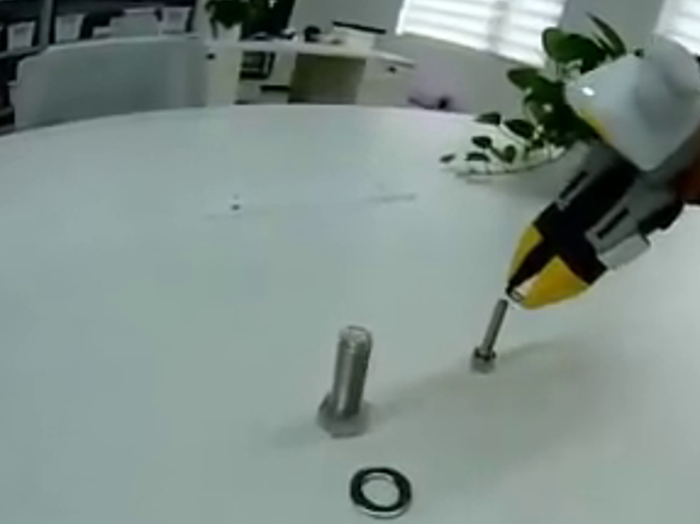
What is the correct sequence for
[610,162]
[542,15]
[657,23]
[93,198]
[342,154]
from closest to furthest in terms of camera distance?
[610,162] < [93,198] < [342,154] < [657,23] < [542,15]

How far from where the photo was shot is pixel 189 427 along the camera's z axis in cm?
29.4

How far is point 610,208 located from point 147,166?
613 millimetres

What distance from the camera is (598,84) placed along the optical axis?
264 mm

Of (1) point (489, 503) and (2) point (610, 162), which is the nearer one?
(1) point (489, 503)

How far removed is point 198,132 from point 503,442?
0.785 m

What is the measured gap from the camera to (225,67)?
8.248 ft

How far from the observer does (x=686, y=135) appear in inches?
9.67

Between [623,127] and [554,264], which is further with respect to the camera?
[554,264]

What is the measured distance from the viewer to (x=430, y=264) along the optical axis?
53.6 centimetres

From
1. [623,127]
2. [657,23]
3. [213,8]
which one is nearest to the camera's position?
[623,127]

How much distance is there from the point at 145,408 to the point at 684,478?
0.386 metres

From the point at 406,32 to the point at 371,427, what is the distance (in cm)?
422.7

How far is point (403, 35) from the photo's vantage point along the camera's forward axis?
13.109 ft

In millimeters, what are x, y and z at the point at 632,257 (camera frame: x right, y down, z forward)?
(176, -10, 291)

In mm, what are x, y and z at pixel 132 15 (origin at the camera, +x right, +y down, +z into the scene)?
(-1806, -2075, 3610)

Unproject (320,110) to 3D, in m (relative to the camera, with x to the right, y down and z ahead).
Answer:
(-0.078, -0.359, 1.186)

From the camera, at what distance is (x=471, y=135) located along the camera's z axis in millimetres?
1241

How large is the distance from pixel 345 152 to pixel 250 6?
96.95 inches

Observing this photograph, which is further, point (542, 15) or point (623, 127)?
point (542, 15)

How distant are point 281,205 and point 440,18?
3.724 meters

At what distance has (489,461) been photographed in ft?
0.979

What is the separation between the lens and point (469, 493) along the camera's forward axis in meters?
0.273
